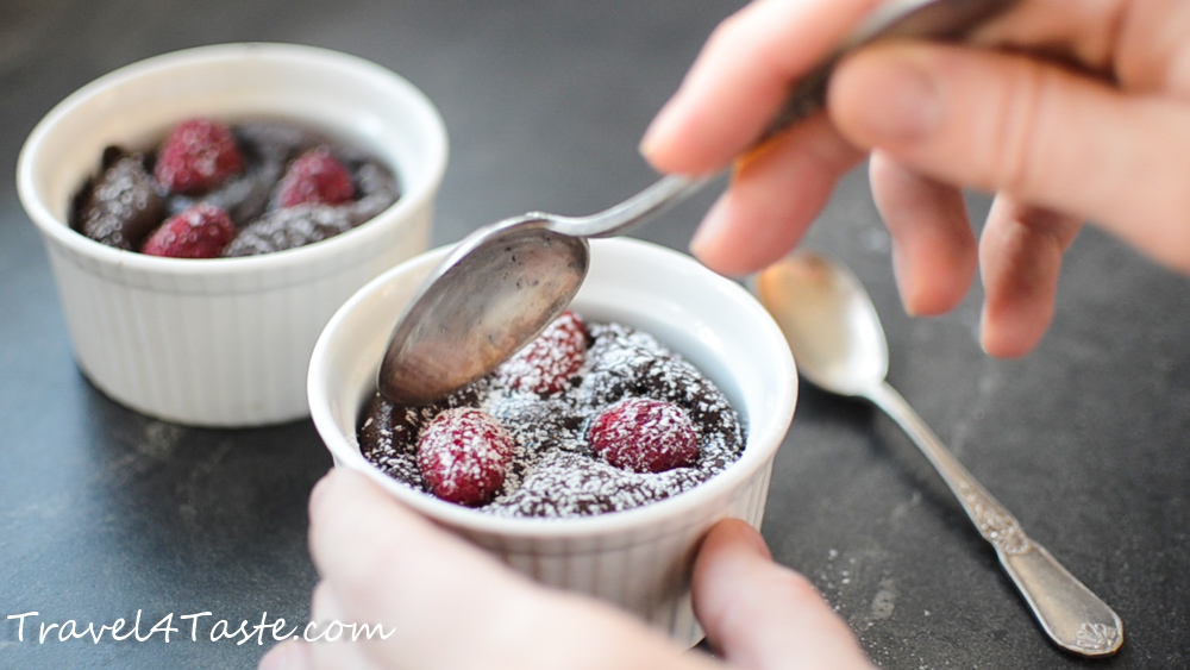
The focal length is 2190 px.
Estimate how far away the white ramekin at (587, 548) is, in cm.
40.1
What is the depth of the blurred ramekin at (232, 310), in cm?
45.2
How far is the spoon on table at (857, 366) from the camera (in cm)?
46.3
